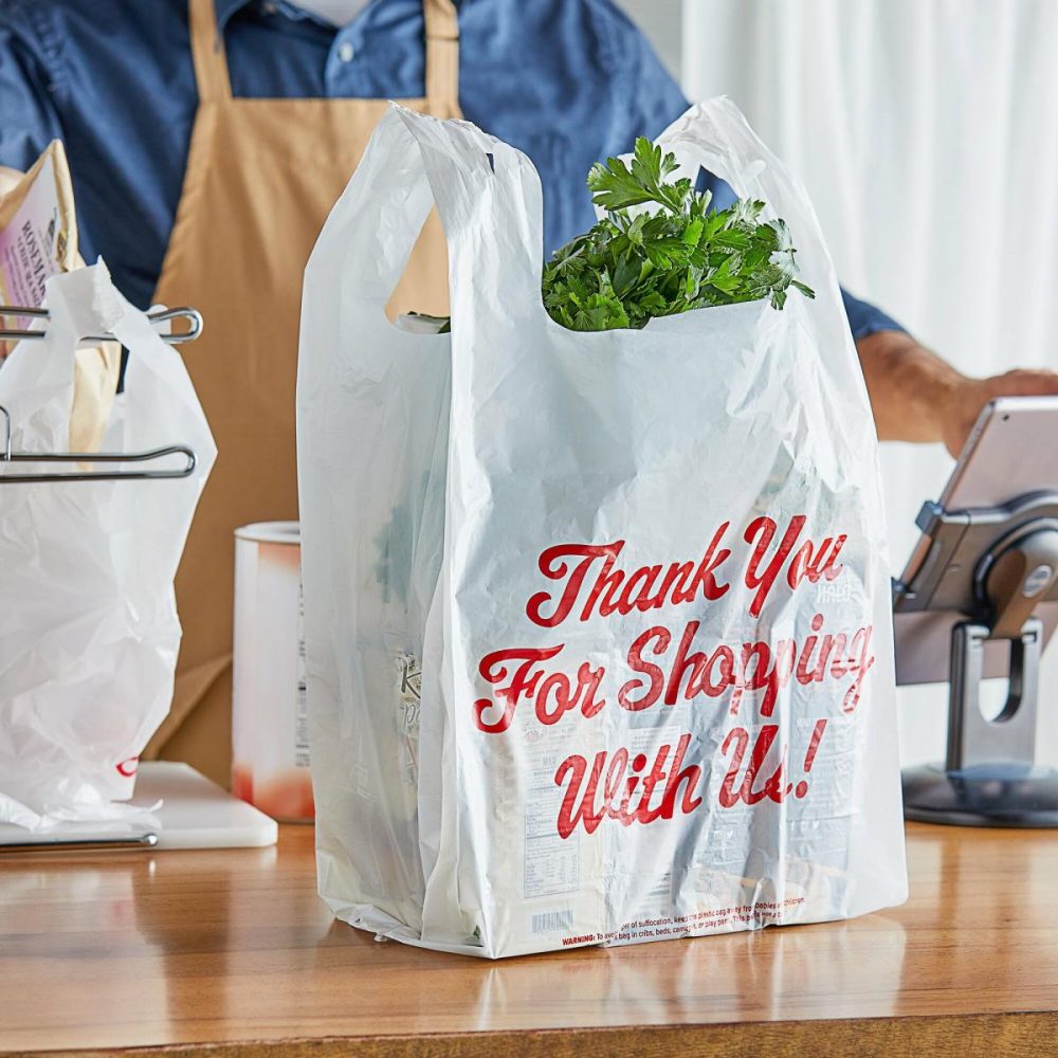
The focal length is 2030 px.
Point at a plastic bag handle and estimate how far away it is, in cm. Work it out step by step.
Pixel: (780, 196)
Endpoints: (699, 103), (867, 399)
Span in pixels = √((867 − 699)² + (399 − 103)²) = 340 px
Physical span ≈ 21.6 cm
Depth = focal length × physical span ÷ span in pixels = 2030 × 21.6 ÷ 340 = 129.0 cm
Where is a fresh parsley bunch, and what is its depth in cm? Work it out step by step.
Pixel: (663, 251)
Endpoints: (545, 266), (790, 244)
Span in pixels = √((790 − 545)² + (266 − 244)²) = 246 px
Physical span ≈ 14.6 cm
Depth = focal length × physical span ÷ span in pixels = 2030 × 14.6 ÷ 246 = 120.5 cm
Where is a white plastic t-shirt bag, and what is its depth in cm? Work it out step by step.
Pixel: (589, 582)
Endpoints: (469, 125), (666, 937)
Span in pixels = √((666 − 469)² + (937 − 125)²) = 836 px
Physical span ≈ 49.1 cm
Depth = focal length × physical span ÷ span in pixels = 2030 × 49.1 ÷ 836 = 119.2 cm
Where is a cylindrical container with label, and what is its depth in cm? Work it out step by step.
Pixel: (270, 674)
Endpoints: (266, 522), (274, 818)
Span in pixels = √((274 − 266)² + (818 − 522)²) = 296 px
Physical span ≈ 21.5 cm
Depth = focal length × physical span ÷ span in pixels = 2030 × 21.5 ÷ 296 = 147.4 cm
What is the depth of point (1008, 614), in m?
1.611
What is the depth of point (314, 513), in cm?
122.2
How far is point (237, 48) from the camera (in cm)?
209.2
